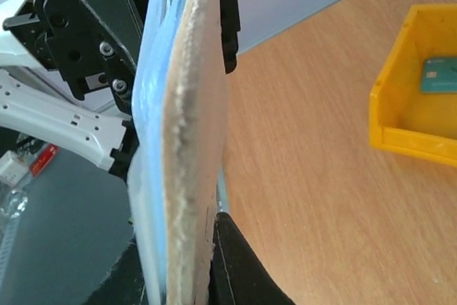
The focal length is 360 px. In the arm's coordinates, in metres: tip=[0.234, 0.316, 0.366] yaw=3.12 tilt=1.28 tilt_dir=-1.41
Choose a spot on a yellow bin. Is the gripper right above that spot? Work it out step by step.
Yellow bin: pixel (433, 128)
Spot straight below the gripper: below the image
Offset right in the image ≈ 0.123 m
Offset up in the image ≈ 0.235 m
Image right, in the arm's axes = (cos(yaw), sin(yaw)) = (cos(3.12), sin(3.12)) = (-1.000, 0.022)
Image up, in the arm's axes = (-sin(yaw), cos(yaw)) = (-0.022, -1.000)
Move = offset right · image right + offset up · image up = 0.123 · (-1.000, 0.022) + 0.235 · (-0.022, -1.000) = (-0.128, -0.232) m
New position = tip + move = (0.234, 0.316) + (-0.128, -0.232) = (0.106, 0.084) m
Length of the move = √((-0.128)² + (-0.232)²) = 0.265 m
Lined up (within 0.02 m)? 0.265 ≥ 0.02, so no
